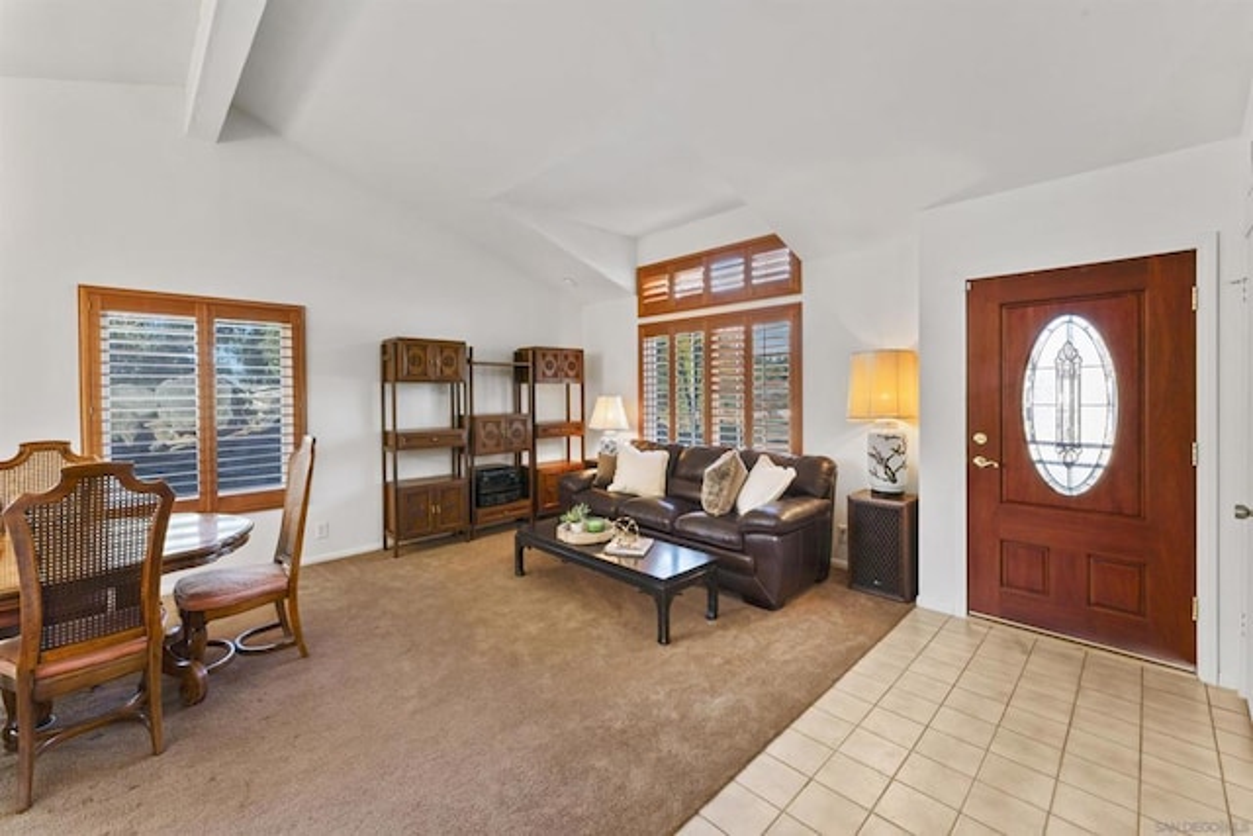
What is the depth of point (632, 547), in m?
3.44
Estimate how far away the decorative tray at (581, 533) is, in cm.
365.4
